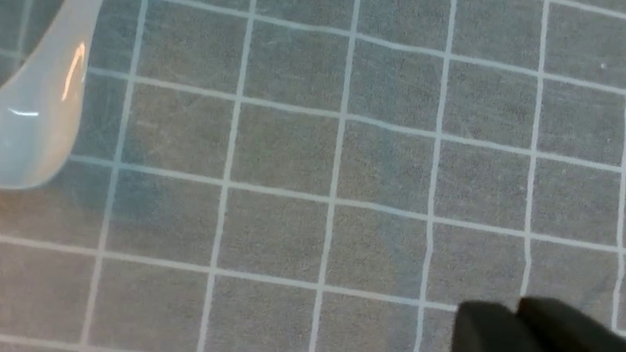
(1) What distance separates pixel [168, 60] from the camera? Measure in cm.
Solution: About 31.4 cm
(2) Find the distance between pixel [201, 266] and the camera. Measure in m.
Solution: About 0.307 m
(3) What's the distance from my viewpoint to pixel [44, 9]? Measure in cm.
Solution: About 30.3 cm
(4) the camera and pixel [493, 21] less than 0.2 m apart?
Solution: No
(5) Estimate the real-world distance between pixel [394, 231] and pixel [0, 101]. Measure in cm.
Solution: About 17.9 cm
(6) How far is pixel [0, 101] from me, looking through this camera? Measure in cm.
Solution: About 28.1 cm
